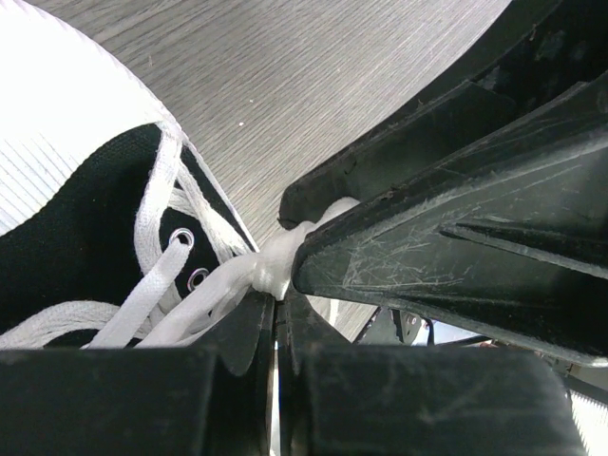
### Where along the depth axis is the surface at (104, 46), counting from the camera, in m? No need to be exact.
0.13 meters

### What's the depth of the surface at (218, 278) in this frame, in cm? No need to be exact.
12 centimeters

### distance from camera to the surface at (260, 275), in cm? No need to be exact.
12 centimeters

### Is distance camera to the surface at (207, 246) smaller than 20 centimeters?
yep

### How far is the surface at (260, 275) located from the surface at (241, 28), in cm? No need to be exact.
11 centimeters

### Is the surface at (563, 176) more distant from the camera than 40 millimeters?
yep

